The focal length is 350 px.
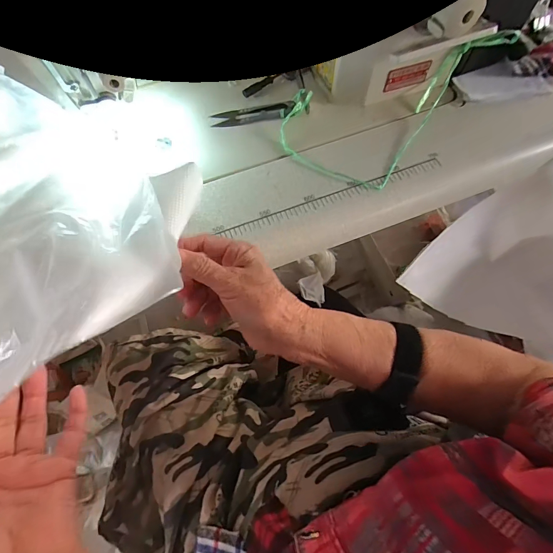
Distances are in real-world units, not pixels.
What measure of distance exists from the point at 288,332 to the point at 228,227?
137 mm

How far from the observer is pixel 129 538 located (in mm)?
424

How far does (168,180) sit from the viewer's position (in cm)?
29.7

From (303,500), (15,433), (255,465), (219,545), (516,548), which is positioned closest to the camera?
(516,548)

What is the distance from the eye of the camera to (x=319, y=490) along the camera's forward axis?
11.71 inches

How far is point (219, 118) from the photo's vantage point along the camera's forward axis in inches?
16.18

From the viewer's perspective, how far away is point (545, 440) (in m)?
0.21

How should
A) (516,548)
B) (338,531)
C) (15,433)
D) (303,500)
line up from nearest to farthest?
(516,548), (338,531), (15,433), (303,500)

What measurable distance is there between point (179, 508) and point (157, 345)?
8.47 inches

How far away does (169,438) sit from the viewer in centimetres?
43.6

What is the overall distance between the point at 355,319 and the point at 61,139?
1.120ft

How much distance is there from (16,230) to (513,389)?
0.40 meters

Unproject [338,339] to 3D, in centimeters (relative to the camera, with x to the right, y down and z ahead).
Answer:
(4.9, 4.9, 27.2)

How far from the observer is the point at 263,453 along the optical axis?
0.39 m

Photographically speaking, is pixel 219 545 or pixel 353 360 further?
pixel 219 545

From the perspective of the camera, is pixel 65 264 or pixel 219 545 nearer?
pixel 65 264

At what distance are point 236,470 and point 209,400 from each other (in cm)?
10.6

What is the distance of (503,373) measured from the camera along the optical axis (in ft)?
0.88

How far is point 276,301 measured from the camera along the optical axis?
26.2 cm

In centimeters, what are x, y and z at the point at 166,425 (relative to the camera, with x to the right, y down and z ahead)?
(-14.0, 19.0, 44.5)

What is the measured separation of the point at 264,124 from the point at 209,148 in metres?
0.07

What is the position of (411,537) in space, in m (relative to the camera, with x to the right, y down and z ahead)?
(0.081, 0.156, 0.208)

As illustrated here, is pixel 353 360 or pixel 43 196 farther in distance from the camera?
pixel 43 196
